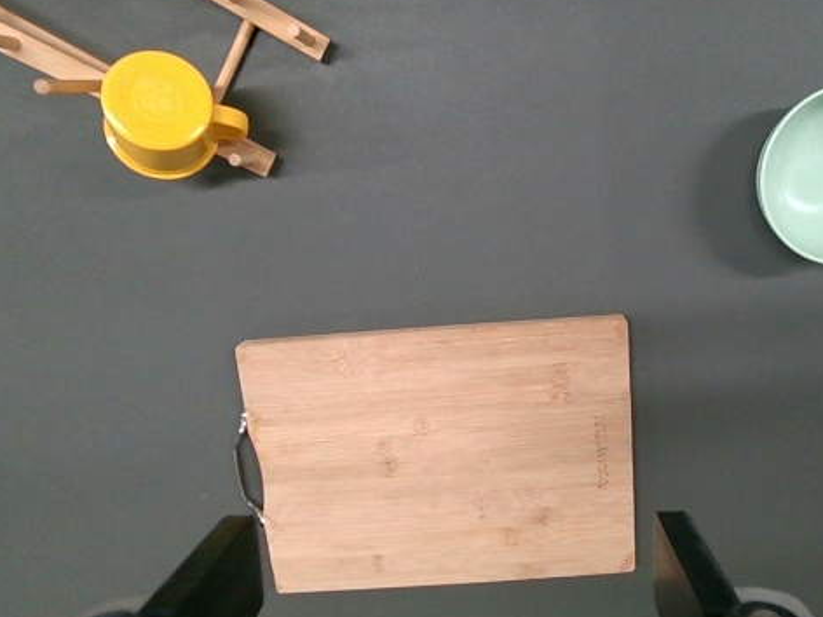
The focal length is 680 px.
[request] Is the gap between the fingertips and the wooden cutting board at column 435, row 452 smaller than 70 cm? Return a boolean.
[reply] true
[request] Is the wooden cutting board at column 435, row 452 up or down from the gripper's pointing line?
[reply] Go down.
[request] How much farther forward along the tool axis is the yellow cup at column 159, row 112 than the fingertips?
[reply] Close to 0.292 m.
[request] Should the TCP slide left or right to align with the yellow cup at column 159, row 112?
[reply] I'm going with left.
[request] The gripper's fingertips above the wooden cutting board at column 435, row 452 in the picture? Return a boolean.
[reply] False.
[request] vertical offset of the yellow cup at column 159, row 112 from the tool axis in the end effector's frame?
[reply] It's 0.162 m up.
